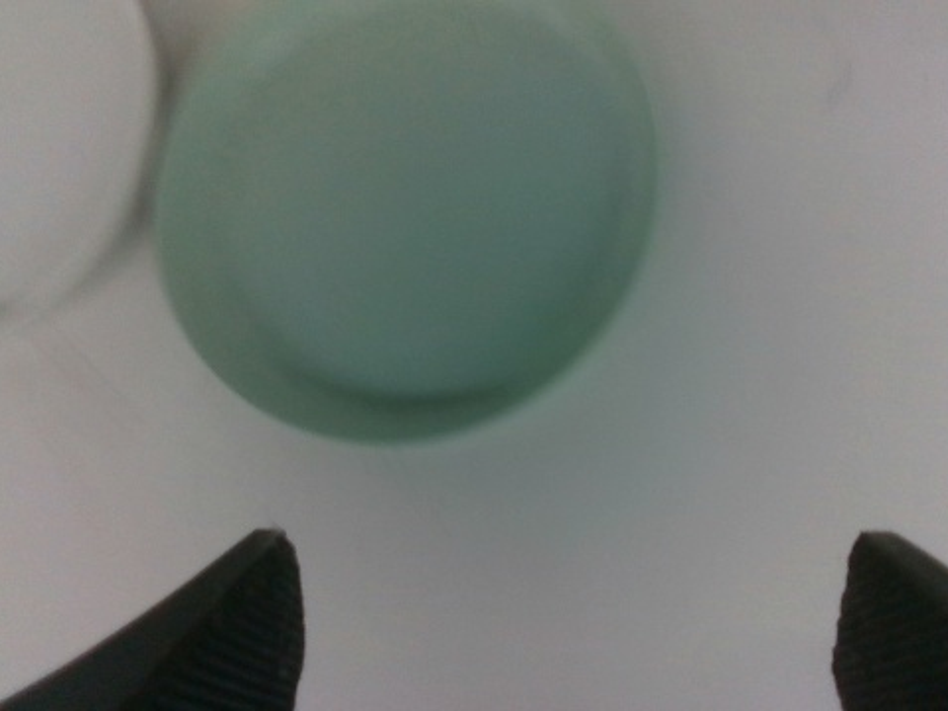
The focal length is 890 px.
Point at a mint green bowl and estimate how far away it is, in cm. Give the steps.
Position in the image: (407, 196)
Edge pixels: (157, 220), (648, 220)
Size in pixels = 648 - 157 = 491 px
True size ≈ 18.3 cm
Depth = focal length · true size / size in pixels = 890 · 18.3 / 491 = 33.2 cm
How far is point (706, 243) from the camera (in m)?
0.30
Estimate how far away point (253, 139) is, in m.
0.34
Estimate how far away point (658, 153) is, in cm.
30.7
